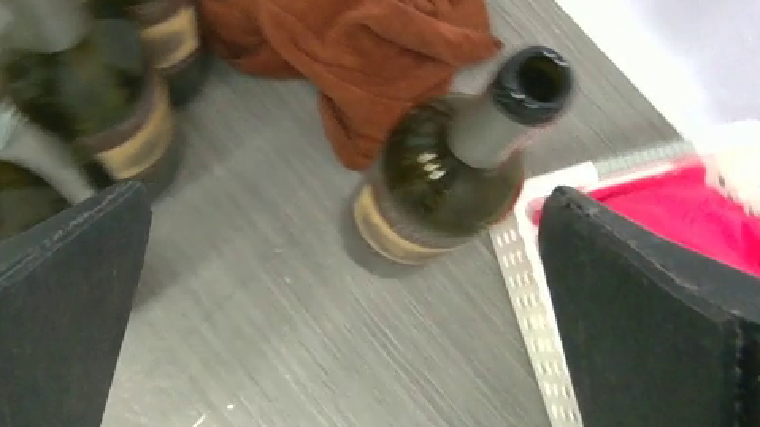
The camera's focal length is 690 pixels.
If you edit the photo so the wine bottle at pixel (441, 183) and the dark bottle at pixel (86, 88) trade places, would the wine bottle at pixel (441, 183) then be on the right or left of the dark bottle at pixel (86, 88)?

left

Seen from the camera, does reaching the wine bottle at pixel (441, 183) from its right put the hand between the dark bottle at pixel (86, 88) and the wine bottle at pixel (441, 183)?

no

